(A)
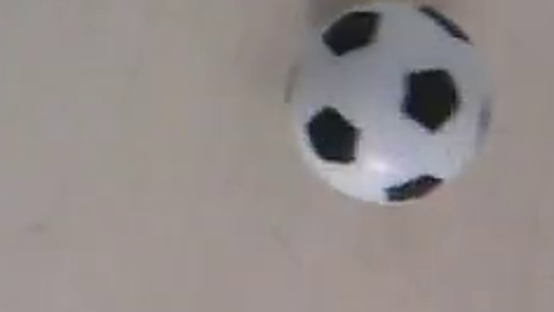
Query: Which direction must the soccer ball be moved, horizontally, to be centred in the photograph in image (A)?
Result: Left.
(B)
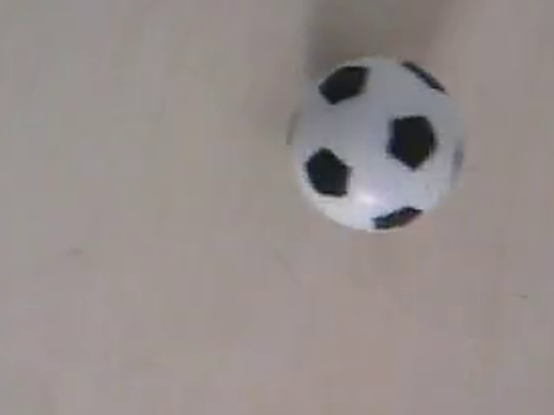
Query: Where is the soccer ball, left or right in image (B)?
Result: Right.
